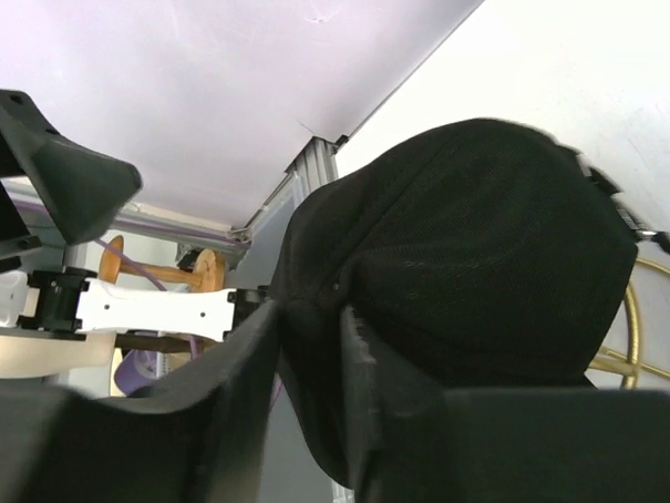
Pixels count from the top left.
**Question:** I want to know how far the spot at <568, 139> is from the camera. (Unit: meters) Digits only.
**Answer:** 0.390

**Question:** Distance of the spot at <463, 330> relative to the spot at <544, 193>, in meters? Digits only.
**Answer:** 0.058

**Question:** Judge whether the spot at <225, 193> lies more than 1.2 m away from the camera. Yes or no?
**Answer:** no

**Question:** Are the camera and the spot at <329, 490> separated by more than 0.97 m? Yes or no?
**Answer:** no

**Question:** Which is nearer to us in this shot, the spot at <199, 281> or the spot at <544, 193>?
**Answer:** spot at <544, 193>

